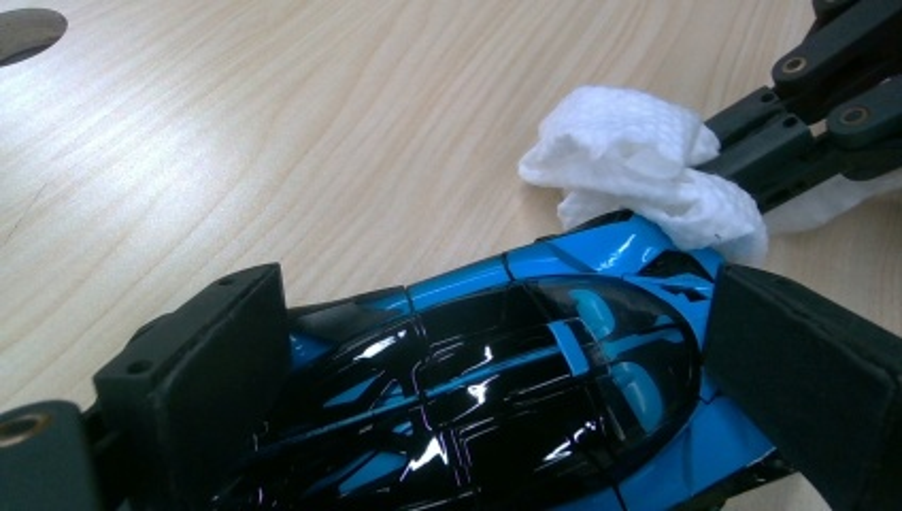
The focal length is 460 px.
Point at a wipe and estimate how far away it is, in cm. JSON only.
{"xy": [639, 160], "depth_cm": 11.4}
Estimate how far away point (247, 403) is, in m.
0.070
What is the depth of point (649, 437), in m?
0.083
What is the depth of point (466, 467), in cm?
7.6
